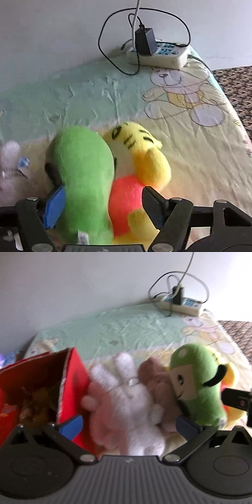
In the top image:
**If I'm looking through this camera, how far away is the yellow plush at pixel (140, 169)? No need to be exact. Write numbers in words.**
two hundred seventeen millimetres

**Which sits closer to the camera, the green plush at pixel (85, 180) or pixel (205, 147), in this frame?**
the green plush at pixel (85, 180)

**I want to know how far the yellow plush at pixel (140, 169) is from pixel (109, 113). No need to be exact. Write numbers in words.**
two hundred twenty-six millimetres

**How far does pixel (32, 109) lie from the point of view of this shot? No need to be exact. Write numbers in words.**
five hundred seventeen millimetres

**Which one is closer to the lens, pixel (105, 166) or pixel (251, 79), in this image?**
pixel (105, 166)

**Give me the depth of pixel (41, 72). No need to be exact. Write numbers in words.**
six hundred twenty-eight millimetres

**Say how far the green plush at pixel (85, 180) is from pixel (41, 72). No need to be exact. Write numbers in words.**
five hundred sixty millimetres

